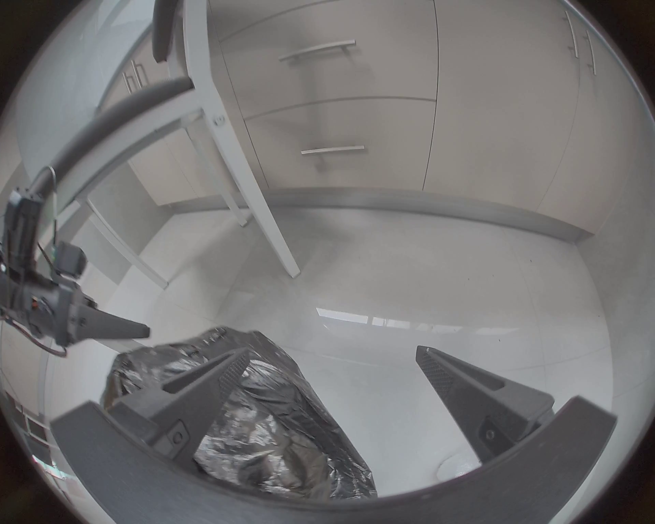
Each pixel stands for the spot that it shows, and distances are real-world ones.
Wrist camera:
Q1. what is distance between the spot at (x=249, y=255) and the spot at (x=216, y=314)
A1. I'd say 0.20 m.

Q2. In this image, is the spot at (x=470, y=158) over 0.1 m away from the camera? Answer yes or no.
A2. Yes

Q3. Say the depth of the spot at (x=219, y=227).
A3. The camera is 0.65 m from the spot at (x=219, y=227).

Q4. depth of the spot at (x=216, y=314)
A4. Roughly 0.40 m from the viewpoint.

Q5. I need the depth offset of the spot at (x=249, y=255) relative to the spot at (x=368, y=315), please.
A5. Looks like 0.16 m.

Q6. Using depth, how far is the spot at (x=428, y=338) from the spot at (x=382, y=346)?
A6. approx 0.09 m

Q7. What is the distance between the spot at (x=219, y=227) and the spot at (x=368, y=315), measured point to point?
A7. Best guess: 0.65 m.

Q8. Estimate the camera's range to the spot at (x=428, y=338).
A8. 0.30 m or so.

